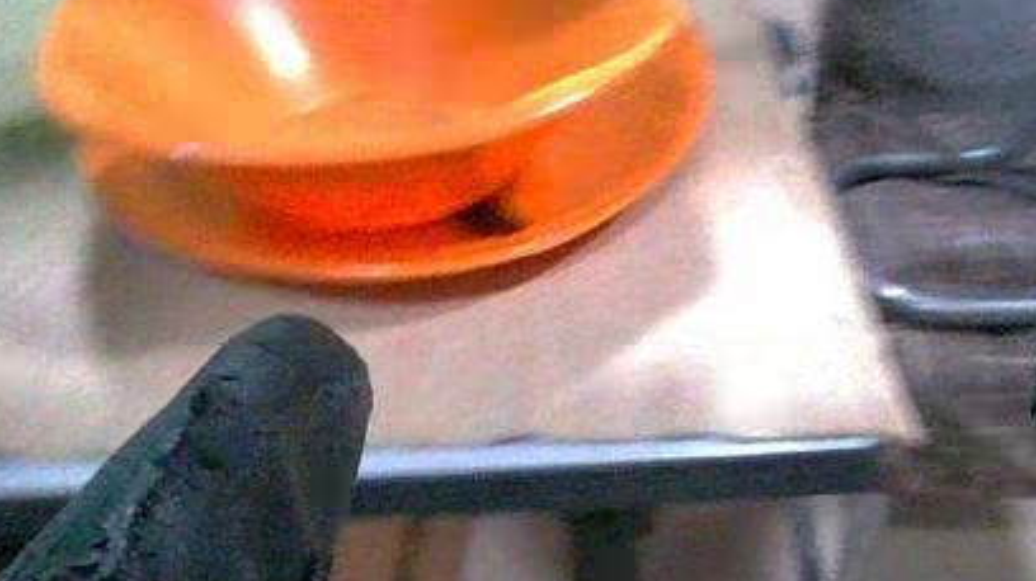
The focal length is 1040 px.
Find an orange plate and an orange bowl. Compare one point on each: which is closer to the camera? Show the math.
Orange plate: at (620, 140), depth ~ 33.9 cm
Orange bowl: at (366, 74), depth ~ 38.5 cm
Depths: 33.9 < 38.5
Closer to the camera: orange plate
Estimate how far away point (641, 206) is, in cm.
33.2
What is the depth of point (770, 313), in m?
0.289
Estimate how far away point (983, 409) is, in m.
0.724
